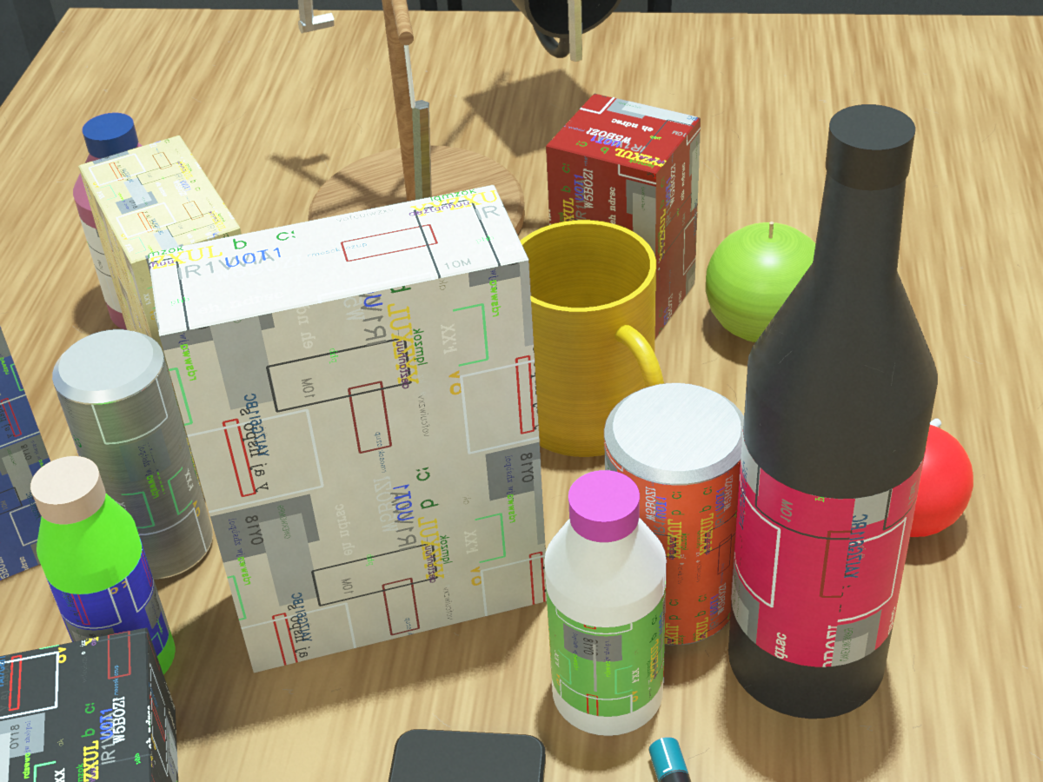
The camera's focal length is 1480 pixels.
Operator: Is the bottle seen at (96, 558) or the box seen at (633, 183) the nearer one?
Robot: The bottle
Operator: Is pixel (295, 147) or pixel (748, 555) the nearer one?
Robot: Pixel (748, 555)
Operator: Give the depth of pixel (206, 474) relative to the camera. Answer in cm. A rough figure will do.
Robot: 64 centimeters
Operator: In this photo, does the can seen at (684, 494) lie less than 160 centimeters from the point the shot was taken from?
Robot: Yes
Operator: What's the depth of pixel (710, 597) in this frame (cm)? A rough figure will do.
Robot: 71 centimeters
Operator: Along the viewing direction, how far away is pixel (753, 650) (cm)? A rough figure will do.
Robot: 69 centimeters
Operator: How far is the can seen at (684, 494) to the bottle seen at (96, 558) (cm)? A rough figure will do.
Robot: 27 centimeters
